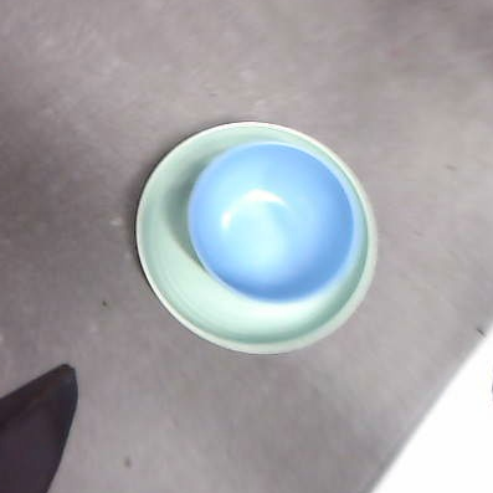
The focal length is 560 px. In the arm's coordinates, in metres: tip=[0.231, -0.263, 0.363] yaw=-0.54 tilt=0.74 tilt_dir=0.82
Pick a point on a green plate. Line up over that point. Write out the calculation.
Green plate: at (232, 321)
Going straight down, the gripper lands at: (208, 435)
Error right in the picture ≈ 0.015 m
Error up in the picture ≈ 0.088 m
Picture right, in the arm's axes = (cos(yaw), sin(yaw)) = (cos(-0.54), sin(-0.54)) = (0.858, -0.514)
Picture up, in the arm's axes = (-sin(yaw), cos(yaw)) = (0.514, 0.858)
Move = error right × picture right + error up × picture up = 0.015 × (0.858, -0.514) + 0.088 × (0.514, 0.858) = (0.058, 0.068) m
Goal = tip + move = (0.231, -0.263) + (0.058, 0.068) = (0.289, -0.195) m
Distance to move = √(0.058² + 0.068²) = 0.089 m
Lined up before moving (within 0.02 m)? 0.089 ≥ 0.02, so no
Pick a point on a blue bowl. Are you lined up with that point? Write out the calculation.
Blue bowl: at (273, 231)
Going straight down, the gripper lands at: (208, 435)
Error right in the picture ≈ 0.048 m
Error up in the picture ≈ 0.170 m
Picture right, in the arm's axes = (cos(yaw), sin(yaw)) = (cos(-0.54), sin(-0.54)) = (0.858, -0.514)
Picture up, in the arm's axes = (-sin(yaw), cos(yaw)) = (0.514, 0.858)
Move = error right × picture right + error up × picture up = 0.048 × (0.858, -0.514) + 0.170 × (0.514, 0.858) = (0.129, 0.121) m
Goal = tip + move = (0.231, -0.263) + (0.129, 0.121) = (0.360, -0.142) m
Distance to move = √(0.129² + 0.121²) = 0.177 m
Lined up (within 0.02 m)? 0.177 ≥ 0.02, so no
